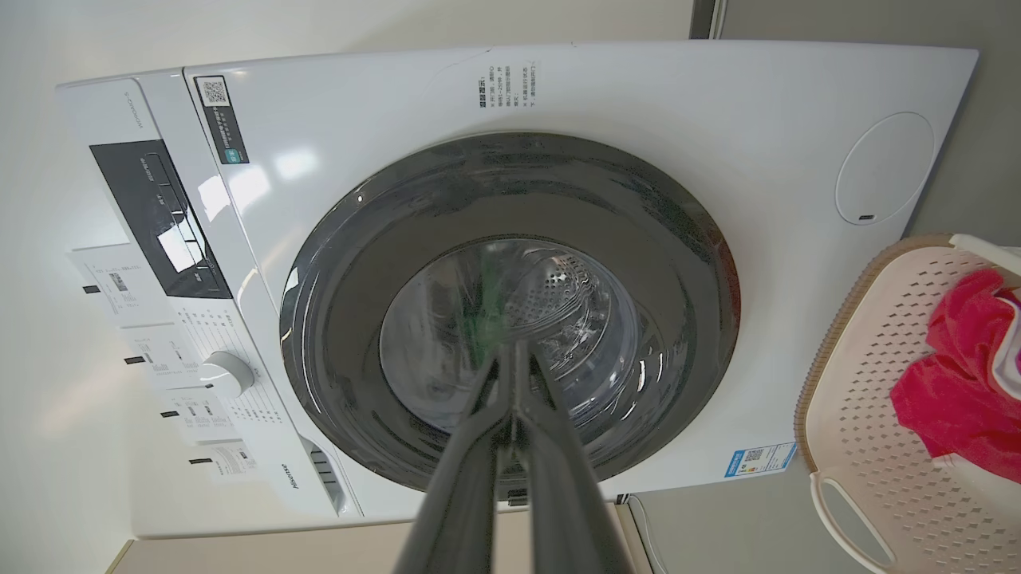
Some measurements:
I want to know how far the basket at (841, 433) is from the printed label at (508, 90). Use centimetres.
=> 49.2 centimeters.
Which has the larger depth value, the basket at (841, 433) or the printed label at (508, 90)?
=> The basket.
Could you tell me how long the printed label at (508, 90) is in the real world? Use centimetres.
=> 4.7 centimeters.
